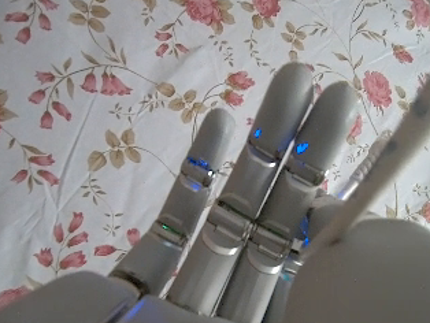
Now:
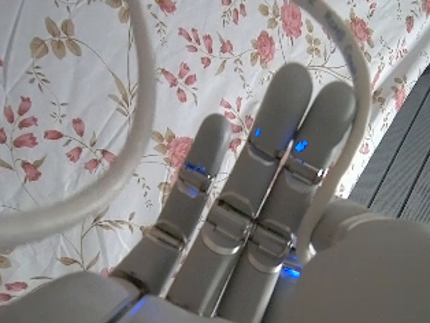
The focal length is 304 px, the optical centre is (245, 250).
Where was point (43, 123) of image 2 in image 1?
[94, 239]
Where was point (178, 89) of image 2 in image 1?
hidden
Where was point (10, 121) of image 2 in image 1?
[58, 240]
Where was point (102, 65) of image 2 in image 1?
[162, 167]
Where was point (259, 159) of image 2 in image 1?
moved
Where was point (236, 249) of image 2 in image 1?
moved
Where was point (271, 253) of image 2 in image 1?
moved
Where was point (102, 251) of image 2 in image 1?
out of view
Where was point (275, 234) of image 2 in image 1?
moved
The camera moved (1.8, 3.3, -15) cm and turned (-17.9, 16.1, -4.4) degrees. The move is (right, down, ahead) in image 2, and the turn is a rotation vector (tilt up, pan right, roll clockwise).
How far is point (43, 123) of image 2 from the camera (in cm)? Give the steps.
Same point in image 1: (94, 239)
Lens distortion: small, but non-square pixels can throw off triangulation
Estimated depth: about 42.7 cm
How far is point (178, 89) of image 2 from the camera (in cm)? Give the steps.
Same point in image 1: hidden, so can't triangulate
Estimated depth: about 52.1 cm
